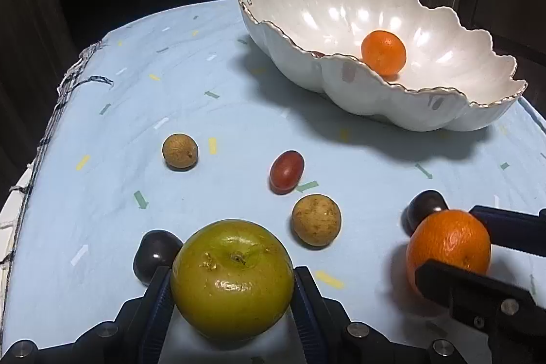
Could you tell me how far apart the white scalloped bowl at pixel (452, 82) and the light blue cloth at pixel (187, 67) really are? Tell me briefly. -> Just about 27.8 cm.
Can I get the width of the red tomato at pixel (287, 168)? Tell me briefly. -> Somewhere near 1.8 cm.
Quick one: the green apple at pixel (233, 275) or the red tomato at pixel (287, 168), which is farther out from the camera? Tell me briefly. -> The red tomato.
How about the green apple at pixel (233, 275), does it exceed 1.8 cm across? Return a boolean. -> true
